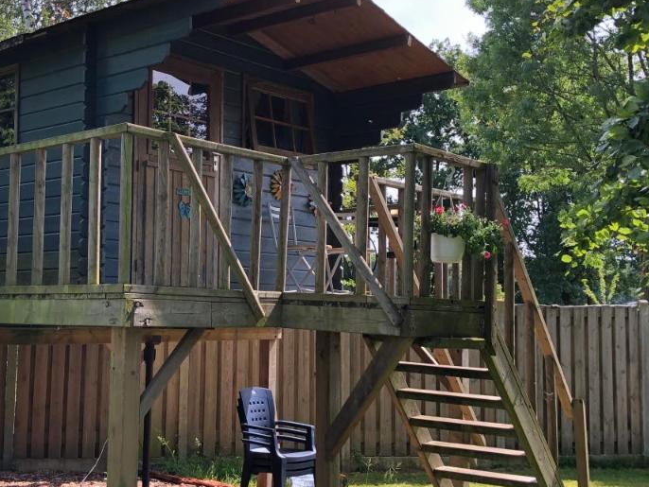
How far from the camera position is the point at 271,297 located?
225 inches

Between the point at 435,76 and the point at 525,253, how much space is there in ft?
68.3

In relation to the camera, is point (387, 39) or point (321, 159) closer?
point (321, 159)

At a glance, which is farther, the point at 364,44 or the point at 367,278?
the point at 364,44

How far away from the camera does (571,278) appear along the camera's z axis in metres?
26.9

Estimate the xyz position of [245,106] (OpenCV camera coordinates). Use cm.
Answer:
(-80, -138, 819)

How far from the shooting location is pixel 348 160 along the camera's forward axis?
543cm

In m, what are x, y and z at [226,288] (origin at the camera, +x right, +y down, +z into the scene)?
(-0.64, 0.30, 5.32)

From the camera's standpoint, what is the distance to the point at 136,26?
6.90 m

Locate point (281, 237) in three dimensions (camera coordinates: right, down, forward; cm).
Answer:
(-31, -4, 583)

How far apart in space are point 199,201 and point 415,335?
160 centimetres

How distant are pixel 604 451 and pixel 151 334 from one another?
6278 millimetres

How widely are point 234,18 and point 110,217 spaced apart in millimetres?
2055

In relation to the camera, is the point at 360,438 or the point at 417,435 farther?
the point at 360,438

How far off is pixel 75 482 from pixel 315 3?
18.9 feet

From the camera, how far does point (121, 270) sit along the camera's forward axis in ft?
15.0

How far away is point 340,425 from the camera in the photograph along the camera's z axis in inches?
226

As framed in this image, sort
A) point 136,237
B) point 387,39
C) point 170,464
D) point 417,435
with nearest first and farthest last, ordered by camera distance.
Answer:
1. point 136,237
2. point 417,435
3. point 387,39
4. point 170,464

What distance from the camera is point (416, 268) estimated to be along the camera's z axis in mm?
5477

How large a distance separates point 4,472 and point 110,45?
17.6 ft

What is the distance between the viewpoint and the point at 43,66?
7.51 m

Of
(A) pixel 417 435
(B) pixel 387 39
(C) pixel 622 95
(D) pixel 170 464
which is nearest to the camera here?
(A) pixel 417 435

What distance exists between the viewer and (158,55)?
673 centimetres
